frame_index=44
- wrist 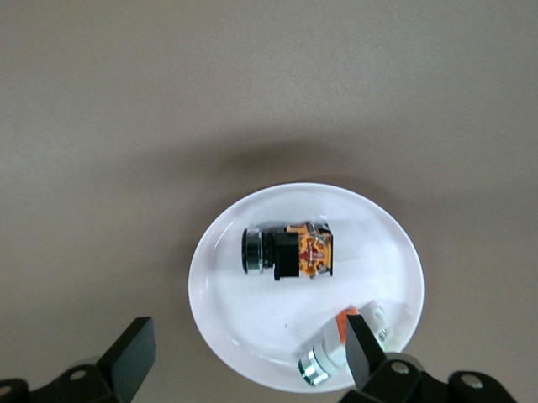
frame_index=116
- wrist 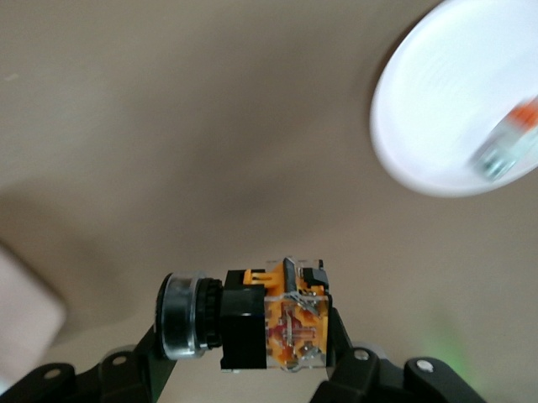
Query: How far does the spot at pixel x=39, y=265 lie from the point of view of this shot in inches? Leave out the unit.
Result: 18.5
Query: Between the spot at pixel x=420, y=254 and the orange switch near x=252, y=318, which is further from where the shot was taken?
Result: spot at pixel x=420, y=254
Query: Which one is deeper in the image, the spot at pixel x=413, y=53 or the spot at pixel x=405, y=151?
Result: spot at pixel x=405, y=151
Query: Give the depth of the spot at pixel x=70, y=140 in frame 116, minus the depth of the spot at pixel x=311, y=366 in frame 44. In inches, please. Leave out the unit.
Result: 3.5
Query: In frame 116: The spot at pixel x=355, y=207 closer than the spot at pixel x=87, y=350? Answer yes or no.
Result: yes
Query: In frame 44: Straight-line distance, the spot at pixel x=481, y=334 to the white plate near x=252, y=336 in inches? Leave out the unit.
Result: 7.8
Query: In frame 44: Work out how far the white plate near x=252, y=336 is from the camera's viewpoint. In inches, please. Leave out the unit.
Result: 11.4
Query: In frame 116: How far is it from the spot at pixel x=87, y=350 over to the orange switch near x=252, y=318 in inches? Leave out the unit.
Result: 24.3
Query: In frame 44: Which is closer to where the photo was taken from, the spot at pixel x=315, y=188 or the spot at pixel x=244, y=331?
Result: spot at pixel x=315, y=188
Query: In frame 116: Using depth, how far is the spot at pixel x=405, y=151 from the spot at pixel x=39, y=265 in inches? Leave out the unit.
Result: 20.3
